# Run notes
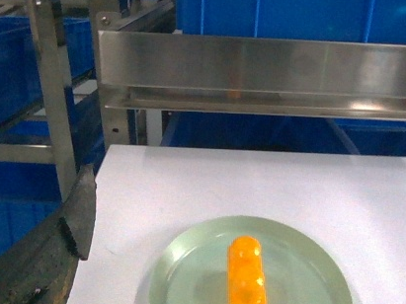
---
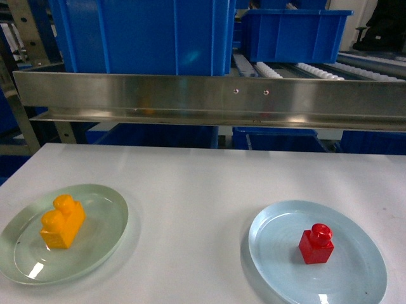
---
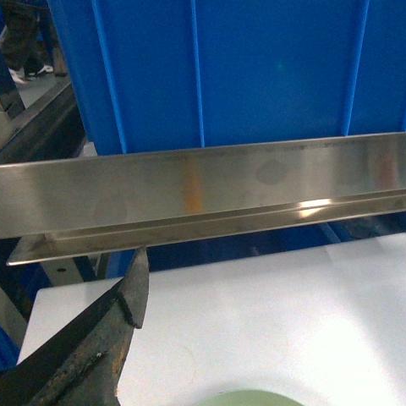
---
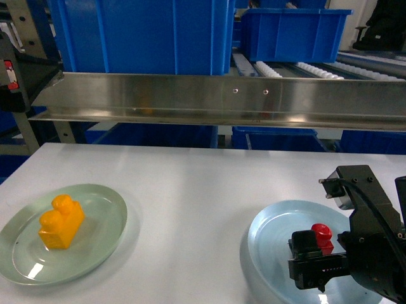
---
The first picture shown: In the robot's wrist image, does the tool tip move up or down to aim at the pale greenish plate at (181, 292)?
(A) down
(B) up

(A) down

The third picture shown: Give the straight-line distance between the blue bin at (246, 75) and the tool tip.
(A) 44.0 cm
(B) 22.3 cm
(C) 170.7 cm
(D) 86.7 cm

(B) 22.3 cm

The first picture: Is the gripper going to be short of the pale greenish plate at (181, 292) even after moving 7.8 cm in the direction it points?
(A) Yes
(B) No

(A) Yes

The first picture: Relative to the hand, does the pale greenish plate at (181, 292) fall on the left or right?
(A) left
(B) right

(A) left

